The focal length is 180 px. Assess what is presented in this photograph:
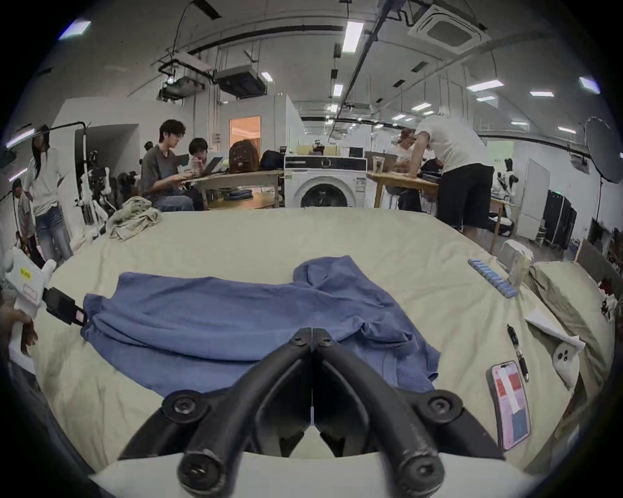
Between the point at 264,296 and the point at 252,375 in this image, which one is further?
the point at 264,296

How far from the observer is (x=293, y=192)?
1.291m

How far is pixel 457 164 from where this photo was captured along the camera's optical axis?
86.3cm

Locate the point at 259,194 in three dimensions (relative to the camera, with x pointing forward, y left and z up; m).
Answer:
(2.018, 0.601, 0.628)

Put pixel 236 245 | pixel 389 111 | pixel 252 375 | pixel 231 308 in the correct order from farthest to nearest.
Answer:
pixel 389 111
pixel 236 245
pixel 231 308
pixel 252 375

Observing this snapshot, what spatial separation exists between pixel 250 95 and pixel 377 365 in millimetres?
6830

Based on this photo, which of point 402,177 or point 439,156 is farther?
point 402,177

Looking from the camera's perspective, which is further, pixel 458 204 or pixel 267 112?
pixel 267 112

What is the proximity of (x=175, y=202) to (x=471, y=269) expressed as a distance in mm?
1894

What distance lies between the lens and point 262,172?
4.157ft

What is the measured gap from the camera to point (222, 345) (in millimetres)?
229

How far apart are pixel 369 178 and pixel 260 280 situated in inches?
45.43

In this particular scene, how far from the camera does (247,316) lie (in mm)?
285

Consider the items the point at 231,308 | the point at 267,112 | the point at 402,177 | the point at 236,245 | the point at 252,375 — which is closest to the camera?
the point at 252,375

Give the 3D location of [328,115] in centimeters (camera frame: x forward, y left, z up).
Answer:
(621.7, -67.8, 540.6)

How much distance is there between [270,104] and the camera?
462.9cm

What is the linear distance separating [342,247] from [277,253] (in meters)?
0.184

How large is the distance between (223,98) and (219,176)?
5.924 metres

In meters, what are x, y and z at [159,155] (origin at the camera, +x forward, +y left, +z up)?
(1.103, 1.312, 0.811)

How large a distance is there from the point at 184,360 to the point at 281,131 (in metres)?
6.309

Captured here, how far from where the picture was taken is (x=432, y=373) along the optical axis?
7.17 inches

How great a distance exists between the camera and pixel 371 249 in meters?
0.517

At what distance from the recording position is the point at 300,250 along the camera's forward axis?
1.677ft
